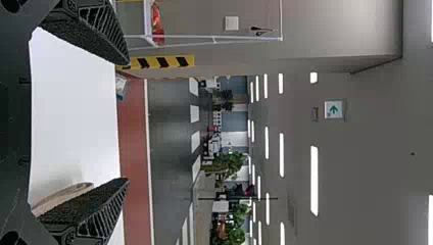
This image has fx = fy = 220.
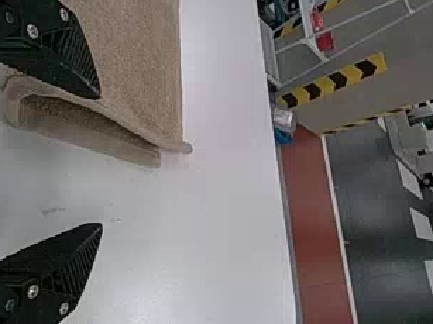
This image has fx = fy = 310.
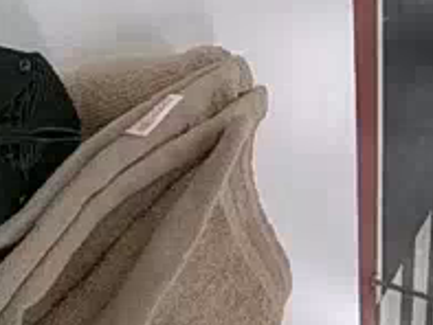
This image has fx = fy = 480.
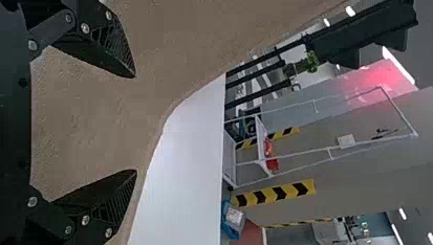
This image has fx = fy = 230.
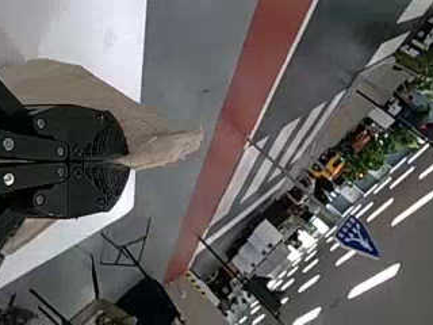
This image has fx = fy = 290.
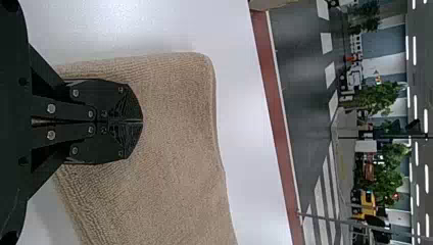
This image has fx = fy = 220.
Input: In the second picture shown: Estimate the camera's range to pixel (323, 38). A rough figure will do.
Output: 2.0 m
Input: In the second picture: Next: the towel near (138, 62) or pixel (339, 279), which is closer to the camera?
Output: the towel near (138, 62)
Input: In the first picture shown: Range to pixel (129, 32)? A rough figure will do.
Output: 2.1 m
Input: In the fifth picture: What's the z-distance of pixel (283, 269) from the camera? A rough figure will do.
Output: 9.4 m
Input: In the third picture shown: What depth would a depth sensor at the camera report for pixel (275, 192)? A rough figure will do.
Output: 0.4 m
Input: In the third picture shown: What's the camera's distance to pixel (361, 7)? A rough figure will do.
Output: 2.6 m
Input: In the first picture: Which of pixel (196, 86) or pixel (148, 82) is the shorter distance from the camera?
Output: pixel (148, 82)
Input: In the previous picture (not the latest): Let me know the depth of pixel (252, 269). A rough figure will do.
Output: 8.8 m
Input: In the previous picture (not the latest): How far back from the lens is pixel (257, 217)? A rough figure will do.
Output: 9.2 m
